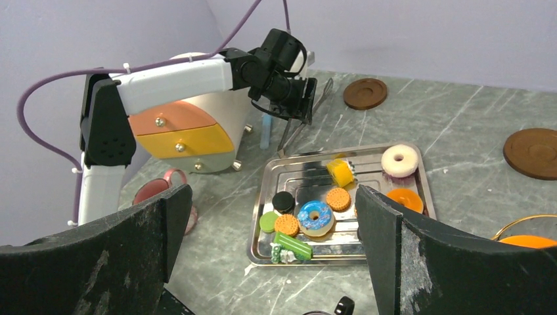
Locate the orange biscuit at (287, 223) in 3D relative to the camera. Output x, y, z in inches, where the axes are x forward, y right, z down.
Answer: [22.1, 0.3, 5.2]
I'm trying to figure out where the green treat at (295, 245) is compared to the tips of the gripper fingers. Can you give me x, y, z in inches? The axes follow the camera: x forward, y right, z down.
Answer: [14.4, 1.0, 5.6]
